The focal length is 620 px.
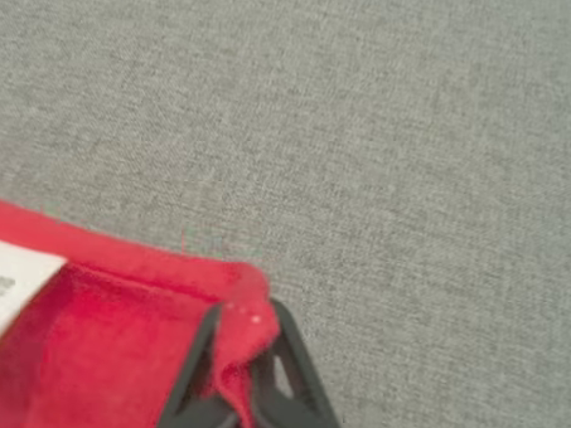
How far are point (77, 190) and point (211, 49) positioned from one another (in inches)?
2.57

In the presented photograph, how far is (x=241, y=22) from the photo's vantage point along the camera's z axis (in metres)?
0.20

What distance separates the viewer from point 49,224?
0.16 meters

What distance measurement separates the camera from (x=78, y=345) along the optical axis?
5.57 inches

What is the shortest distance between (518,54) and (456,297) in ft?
0.31

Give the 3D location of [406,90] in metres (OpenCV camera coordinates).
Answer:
(0.036, -0.037, 0.195)

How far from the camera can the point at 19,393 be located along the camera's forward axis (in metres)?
0.13

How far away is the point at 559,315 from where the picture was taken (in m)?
0.16

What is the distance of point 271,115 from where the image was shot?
0.599ft

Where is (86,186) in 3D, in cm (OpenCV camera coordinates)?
(-5.4, -0.7, 16.2)

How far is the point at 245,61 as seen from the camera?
195 millimetres

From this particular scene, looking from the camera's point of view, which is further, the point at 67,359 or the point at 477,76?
the point at 477,76

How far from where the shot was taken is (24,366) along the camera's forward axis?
0.14 metres

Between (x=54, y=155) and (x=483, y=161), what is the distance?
120mm

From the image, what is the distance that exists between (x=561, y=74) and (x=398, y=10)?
5.6 cm

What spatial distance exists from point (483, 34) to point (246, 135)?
0.301 feet

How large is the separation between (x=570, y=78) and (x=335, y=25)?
0.07 meters

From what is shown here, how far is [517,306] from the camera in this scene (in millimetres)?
158

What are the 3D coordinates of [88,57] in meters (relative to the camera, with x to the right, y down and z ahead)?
(-0.061, -0.048, 0.189)

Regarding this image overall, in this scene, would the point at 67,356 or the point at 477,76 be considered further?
the point at 477,76
